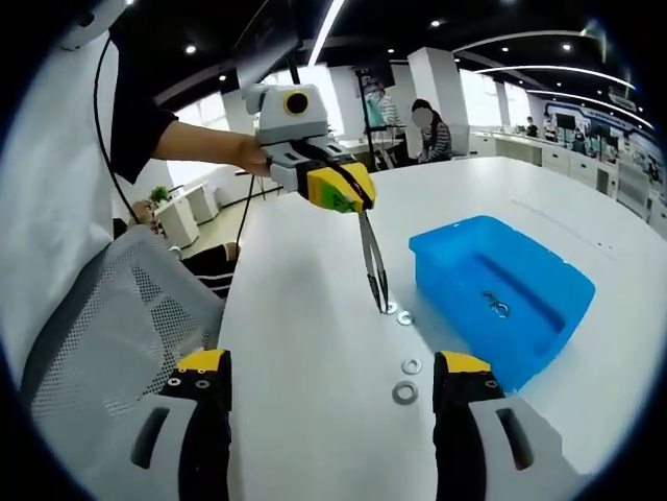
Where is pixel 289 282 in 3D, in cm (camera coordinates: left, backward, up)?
(6.0, -27.9, -3.5)

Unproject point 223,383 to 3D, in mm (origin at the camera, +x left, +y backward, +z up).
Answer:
(69, -106, -79)

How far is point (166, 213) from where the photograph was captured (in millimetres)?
2479

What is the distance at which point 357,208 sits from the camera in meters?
0.146

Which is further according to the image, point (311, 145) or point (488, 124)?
point (488, 124)

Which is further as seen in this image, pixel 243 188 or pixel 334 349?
pixel 243 188

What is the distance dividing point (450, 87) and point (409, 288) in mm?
4665

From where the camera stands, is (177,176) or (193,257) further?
(177,176)

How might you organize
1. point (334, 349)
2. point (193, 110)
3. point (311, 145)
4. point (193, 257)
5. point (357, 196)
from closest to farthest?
point (357, 196) < point (334, 349) < point (311, 145) < point (193, 257) < point (193, 110)

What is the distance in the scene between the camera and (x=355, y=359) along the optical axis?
166 millimetres

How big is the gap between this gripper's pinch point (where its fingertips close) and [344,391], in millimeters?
44

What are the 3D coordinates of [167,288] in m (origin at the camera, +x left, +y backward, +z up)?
(0.201, -0.204, -0.040)

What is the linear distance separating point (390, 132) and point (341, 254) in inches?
84.28

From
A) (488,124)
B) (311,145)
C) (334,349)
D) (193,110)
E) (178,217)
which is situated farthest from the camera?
(488,124)

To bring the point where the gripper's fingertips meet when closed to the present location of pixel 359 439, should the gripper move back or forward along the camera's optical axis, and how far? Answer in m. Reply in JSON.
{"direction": "back", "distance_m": 0.019}

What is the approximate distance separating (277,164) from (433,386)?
0.221 meters

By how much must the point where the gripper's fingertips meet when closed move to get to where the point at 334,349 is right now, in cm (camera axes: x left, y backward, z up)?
(0.5, -5.4, -2.0)

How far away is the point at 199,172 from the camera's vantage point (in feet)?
11.960

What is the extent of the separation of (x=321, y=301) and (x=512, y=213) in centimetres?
38.3

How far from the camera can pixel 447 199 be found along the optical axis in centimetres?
41.4

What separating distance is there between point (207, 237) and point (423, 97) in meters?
4.633

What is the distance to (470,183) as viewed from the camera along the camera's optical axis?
0.491m

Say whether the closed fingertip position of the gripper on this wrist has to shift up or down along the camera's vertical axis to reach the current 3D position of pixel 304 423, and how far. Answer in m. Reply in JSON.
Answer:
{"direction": "down", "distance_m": 0.059}

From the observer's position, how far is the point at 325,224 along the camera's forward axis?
41.6cm

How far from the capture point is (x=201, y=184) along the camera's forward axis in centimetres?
354.8

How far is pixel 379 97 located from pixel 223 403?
2087 millimetres

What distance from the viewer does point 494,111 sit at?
348.4 cm
